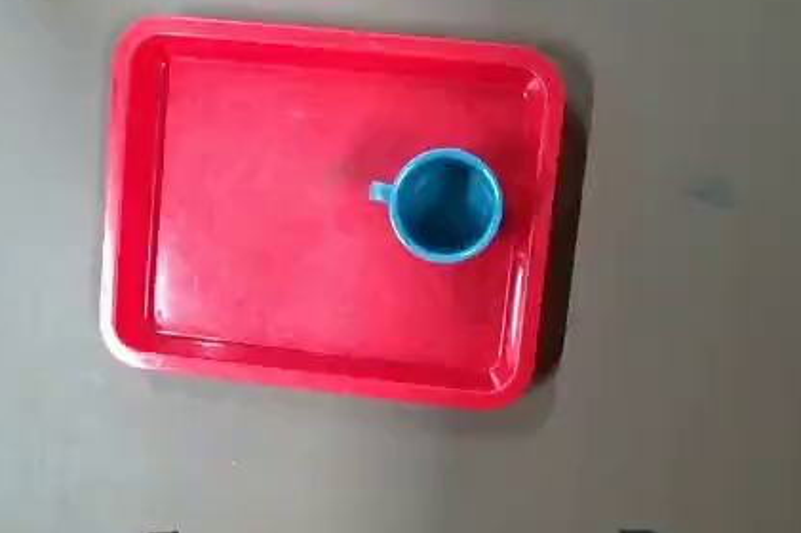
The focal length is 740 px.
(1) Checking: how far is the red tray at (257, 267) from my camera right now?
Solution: 579 millimetres
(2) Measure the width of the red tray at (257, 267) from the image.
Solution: 331 millimetres
